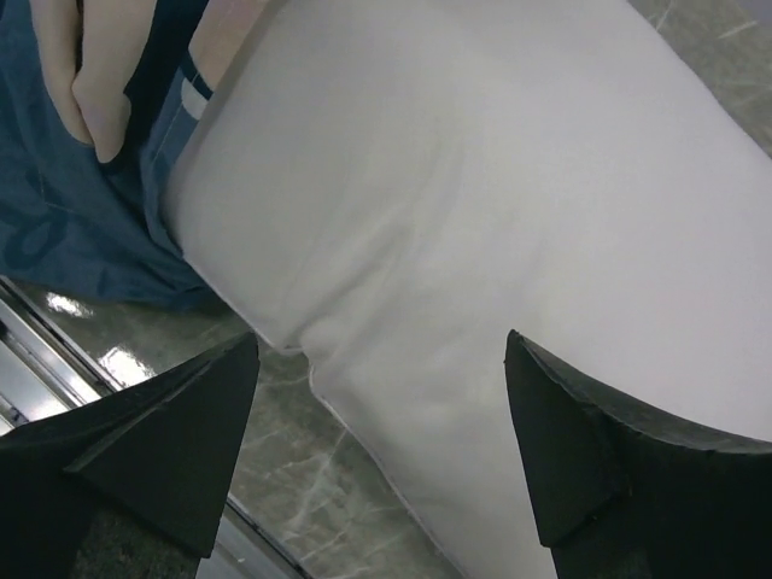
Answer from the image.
Input: Teleop check — nudging the hand 300 millimetres forward, would it still be short of the blue cloth at pixel (85, 234)?
Output: No
Input: would 30 millimetres of forward travel leave the gripper short of the pillow at pixel (414, 180)
Output: Yes
Input: Is the pillow at pixel (414, 180) left or right of the robot hand?
Output: Right
